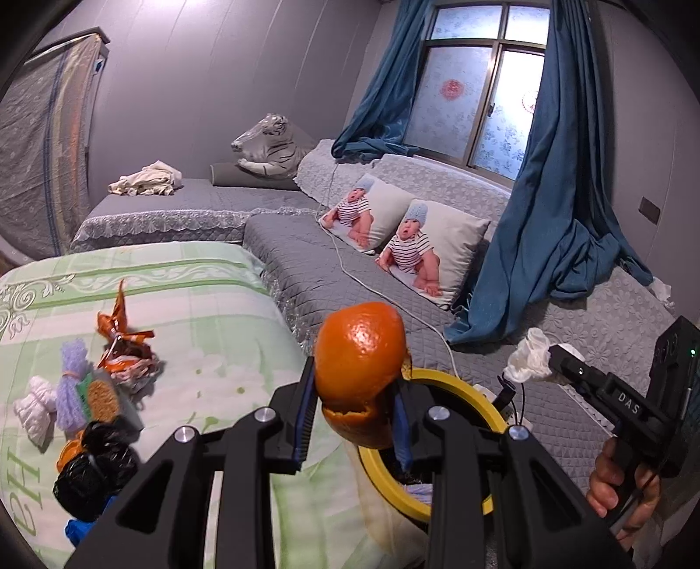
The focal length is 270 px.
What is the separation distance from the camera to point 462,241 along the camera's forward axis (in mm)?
930

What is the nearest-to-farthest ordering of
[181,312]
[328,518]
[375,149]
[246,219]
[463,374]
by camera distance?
[328,518]
[181,312]
[463,374]
[246,219]
[375,149]

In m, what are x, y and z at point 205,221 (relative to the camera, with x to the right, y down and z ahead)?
(-0.721, -0.379, 1.165)

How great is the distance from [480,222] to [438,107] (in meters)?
1.314

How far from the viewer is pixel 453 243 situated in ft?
3.096

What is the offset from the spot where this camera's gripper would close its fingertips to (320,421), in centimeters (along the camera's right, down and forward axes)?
(-3.6, 11.3, 16.7)

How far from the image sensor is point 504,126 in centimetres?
123.5

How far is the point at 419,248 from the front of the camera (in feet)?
3.317

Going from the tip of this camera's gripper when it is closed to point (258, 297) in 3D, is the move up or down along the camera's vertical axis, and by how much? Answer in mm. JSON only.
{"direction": "up", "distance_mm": 36}

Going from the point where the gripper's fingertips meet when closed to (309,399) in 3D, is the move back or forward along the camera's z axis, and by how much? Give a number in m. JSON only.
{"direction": "back", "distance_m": 0.039}

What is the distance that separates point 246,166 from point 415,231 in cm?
146.6

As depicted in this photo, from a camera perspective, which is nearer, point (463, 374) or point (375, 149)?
point (463, 374)

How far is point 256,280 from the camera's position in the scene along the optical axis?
546 millimetres

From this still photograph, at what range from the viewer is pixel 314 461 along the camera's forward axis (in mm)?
245

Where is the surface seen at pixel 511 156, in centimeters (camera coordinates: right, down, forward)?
(98.8, -86.9, 127.0)

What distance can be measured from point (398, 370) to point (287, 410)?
43 mm

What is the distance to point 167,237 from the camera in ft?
3.544

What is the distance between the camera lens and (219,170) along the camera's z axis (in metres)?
1.691

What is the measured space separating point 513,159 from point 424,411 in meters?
1.768

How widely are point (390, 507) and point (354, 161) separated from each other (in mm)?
1829

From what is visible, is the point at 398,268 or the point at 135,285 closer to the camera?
the point at 135,285

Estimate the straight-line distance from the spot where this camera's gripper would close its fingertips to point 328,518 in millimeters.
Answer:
187

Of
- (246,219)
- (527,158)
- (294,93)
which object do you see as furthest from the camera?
(294,93)

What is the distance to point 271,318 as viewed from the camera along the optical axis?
17.95 inches

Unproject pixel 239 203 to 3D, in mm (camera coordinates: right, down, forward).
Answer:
(-643, -548, 1399)

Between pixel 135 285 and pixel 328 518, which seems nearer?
pixel 328 518

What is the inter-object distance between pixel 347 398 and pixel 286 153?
221.8 centimetres
